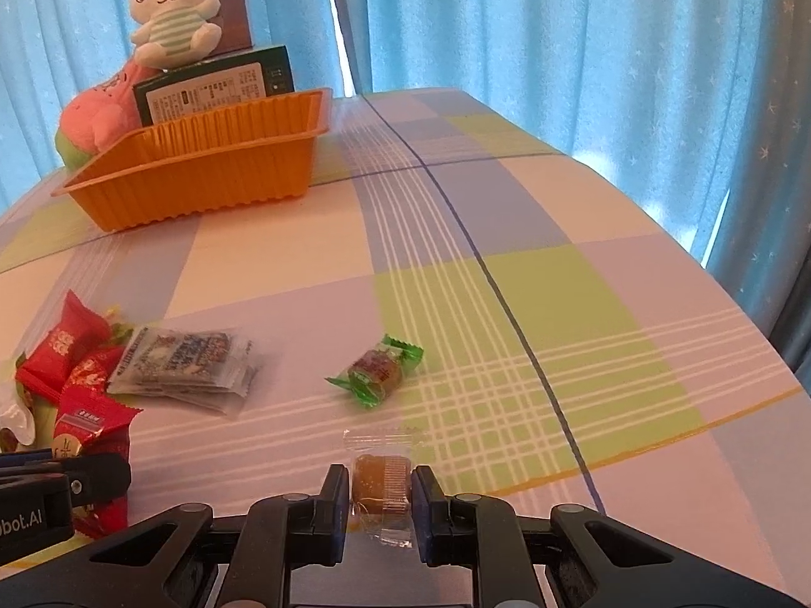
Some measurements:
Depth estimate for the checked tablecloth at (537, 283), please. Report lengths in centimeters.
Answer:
28.1 cm from the camera.
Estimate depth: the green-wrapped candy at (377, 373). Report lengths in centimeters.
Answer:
About 21.9 cm from the camera.
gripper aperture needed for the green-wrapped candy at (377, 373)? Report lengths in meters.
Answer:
Best guess: 0.023 m.
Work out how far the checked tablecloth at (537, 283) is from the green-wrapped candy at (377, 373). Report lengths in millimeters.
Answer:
Around 130 mm, point to point.
